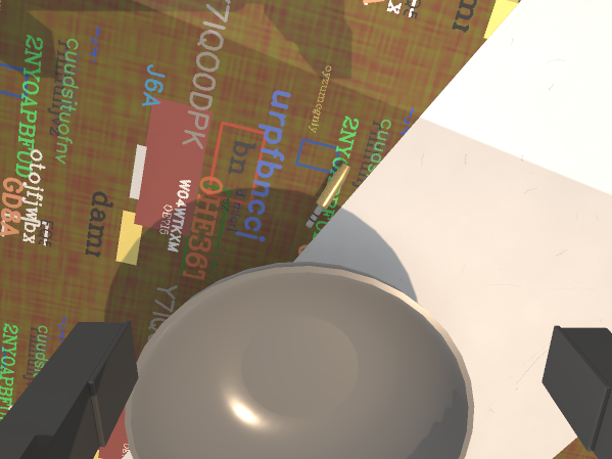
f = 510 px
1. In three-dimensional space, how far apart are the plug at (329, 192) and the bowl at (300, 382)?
Best guess: 11.9 cm.
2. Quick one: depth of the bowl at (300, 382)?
Approximately 31.0 cm.
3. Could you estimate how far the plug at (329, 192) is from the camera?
Approximately 27.2 cm.
